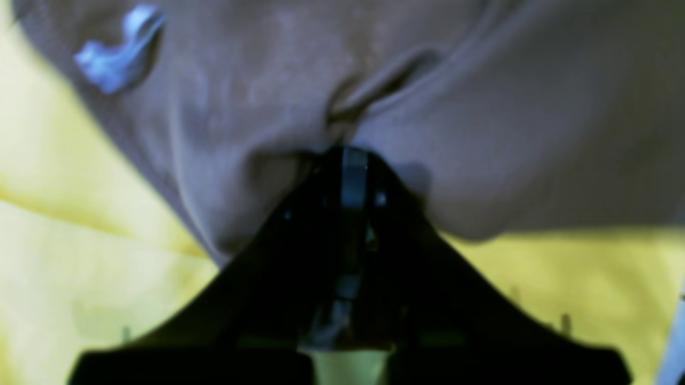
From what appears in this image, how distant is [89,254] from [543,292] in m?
0.18

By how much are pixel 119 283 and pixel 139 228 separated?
23 millimetres

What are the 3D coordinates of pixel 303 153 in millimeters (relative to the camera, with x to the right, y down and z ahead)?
(-17, -16, 109)

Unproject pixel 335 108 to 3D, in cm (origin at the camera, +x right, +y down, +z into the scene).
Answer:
(-0.5, -3.3, 10.9)

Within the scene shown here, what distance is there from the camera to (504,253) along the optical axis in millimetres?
113

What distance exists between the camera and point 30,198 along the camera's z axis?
11.1 cm

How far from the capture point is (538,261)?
0.11m

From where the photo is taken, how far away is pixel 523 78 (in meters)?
0.11

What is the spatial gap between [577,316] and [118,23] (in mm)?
211

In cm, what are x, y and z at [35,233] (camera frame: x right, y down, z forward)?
(-12.2, 1.5, 11.1)

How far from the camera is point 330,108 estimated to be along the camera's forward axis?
109 millimetres

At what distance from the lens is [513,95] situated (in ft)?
0.37

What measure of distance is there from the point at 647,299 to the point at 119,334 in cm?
21.2

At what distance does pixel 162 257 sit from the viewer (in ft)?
0.37

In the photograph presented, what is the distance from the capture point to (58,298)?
111 mm

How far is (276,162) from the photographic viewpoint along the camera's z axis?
0.11m

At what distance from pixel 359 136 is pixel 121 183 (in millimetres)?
95

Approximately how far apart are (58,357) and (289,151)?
0.396 ft
